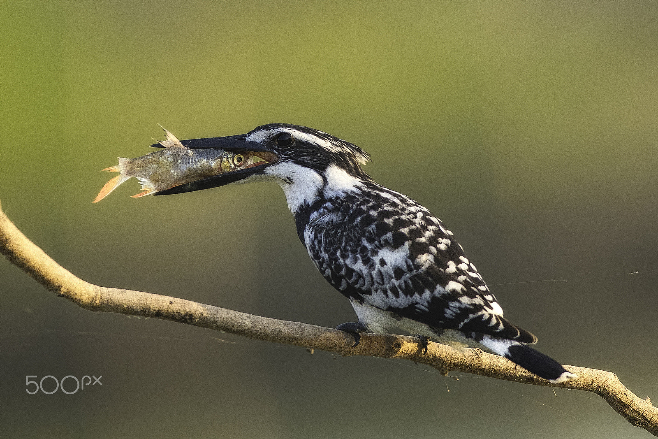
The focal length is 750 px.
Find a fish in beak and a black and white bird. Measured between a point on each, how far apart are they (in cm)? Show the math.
Fish in beak: pixel (191, 164), depth ~ 39.0 cm
Black and white bird: pixel (376, 245), depth ~ 38.5 cm
Offset across the image ~ 10.5 cm
Depth offset = 39.0 - 38.5 = 0.5 cm
Total distance = sqrt(offset across the image**2 + depth offset**2) = sqrt(10.5**2 + 0.5**2) = 10.5 cm
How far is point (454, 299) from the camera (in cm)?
37.0
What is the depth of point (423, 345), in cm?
40.7
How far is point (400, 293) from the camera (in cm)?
37.6
